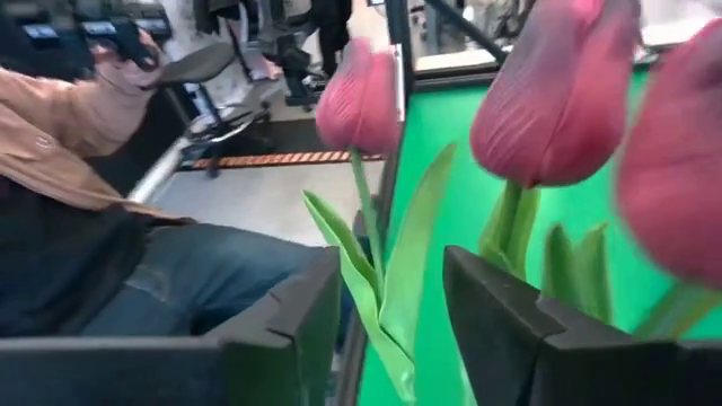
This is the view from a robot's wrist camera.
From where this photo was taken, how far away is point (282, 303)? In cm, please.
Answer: 6.8 cm
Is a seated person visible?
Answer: yep
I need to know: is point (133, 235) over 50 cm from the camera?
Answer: yep
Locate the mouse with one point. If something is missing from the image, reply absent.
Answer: absent
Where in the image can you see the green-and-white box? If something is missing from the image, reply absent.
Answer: absent
